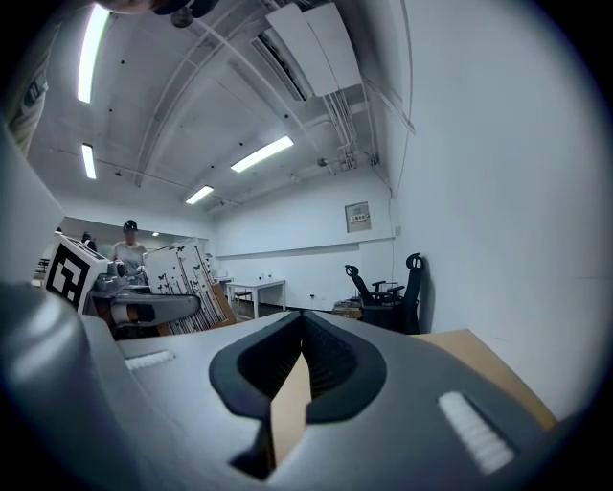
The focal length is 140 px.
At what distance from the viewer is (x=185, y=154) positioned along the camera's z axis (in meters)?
2.067

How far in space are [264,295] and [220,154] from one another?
316.2 cm

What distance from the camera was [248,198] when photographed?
11.901ft

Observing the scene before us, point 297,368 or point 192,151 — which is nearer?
point 297,368

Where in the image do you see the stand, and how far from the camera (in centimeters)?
[187,279], 17.7 centimeters

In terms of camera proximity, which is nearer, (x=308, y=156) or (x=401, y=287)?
(x=401, y=287)

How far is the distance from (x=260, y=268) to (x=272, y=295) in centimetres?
72.1

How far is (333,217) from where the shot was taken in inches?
104.64

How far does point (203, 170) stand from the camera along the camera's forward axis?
8.544 feet

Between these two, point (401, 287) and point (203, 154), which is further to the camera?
point (203, 154)

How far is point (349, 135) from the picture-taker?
6.107ft

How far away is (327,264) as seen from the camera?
270.4 cm

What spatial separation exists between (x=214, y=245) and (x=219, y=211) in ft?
3.752

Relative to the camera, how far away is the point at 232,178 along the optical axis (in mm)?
2929

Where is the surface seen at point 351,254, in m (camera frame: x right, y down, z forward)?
(0.837, 0.250, 2.513)

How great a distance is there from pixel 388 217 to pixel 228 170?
320.6 centimetres

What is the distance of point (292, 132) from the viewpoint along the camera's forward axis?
76.34 inches

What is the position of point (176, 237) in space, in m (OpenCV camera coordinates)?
(-3.778, -0.095, 3.438)
